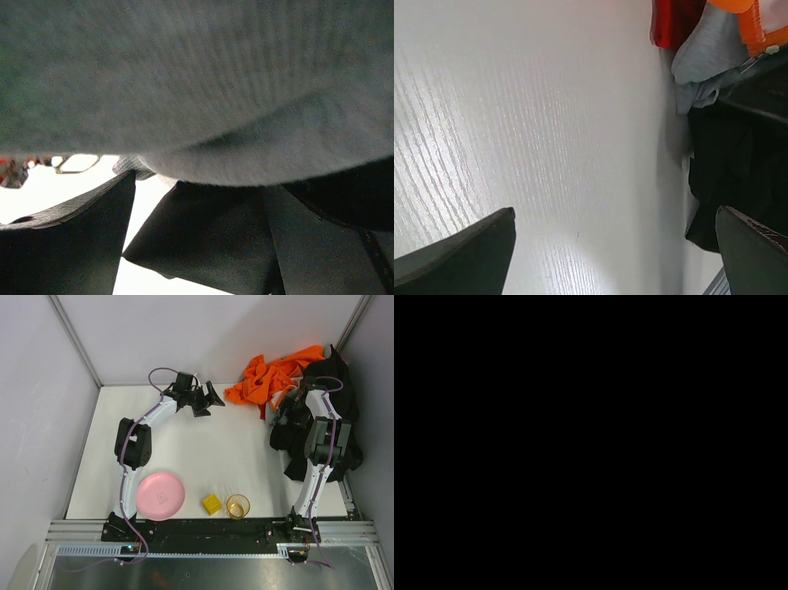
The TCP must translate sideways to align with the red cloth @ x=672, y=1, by 2.2 in right.
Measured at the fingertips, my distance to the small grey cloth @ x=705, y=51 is 9.4 in.
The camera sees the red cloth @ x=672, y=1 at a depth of 13.4 in.
